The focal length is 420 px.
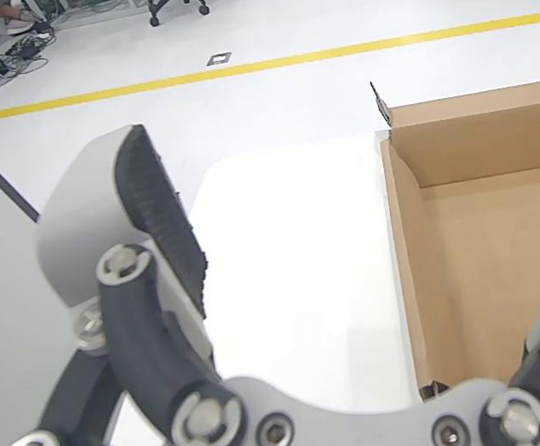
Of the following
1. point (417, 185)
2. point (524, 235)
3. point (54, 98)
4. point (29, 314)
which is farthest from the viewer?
point (54, 98)

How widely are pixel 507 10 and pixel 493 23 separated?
0.478 feet

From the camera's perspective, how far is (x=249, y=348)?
1.172 ft

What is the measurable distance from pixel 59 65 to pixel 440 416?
10.791 feet

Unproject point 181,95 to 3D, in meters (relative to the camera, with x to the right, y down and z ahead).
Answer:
(-0.445, -0.631, 2.127)

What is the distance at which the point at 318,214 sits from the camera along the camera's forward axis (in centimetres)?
42.0

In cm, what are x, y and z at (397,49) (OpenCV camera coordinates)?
(59.6, -82.8, 183.5)

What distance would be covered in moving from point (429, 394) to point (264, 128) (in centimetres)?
161.3

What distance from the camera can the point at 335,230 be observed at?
0.402 m

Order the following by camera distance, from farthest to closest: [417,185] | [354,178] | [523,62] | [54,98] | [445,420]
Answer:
[54,98]
[523,62]
[354,178]
[417,185]
[445,420]

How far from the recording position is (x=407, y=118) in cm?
37.9

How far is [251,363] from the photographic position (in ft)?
1.146

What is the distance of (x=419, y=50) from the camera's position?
69.78 inches

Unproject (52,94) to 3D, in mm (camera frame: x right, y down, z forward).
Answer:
(-1265, -752, 2594)

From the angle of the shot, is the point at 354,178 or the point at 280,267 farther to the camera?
the point at 354,178

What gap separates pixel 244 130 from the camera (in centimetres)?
179.0

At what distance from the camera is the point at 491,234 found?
1.065ft

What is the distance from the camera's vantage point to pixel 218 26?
101.67 inches

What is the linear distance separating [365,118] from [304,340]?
1.394 metres

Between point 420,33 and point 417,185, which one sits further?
point 420,33

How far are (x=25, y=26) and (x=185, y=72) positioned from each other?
2.051 m

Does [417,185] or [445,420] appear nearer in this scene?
[445,420]

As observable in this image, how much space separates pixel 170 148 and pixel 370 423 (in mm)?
1892
